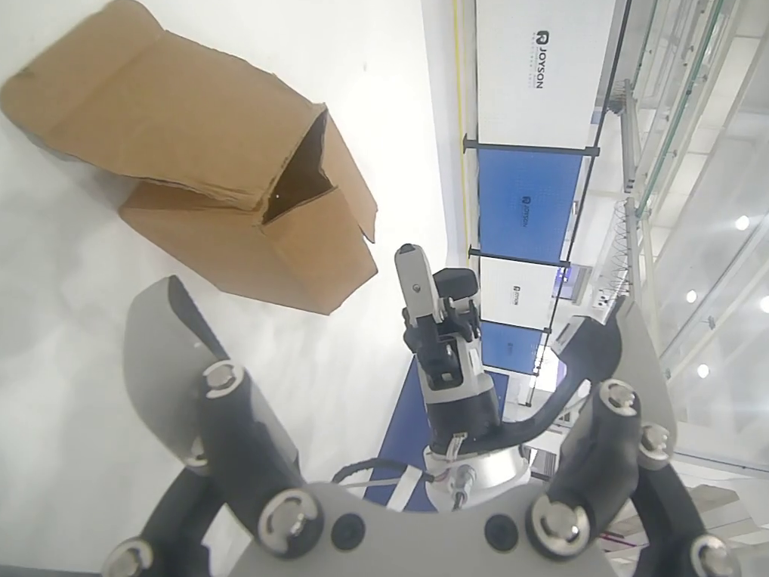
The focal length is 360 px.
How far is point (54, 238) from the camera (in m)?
0.140
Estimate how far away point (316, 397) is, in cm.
36.7
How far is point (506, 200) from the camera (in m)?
3.685
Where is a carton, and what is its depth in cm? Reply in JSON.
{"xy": [186, 110], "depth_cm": 14.7}
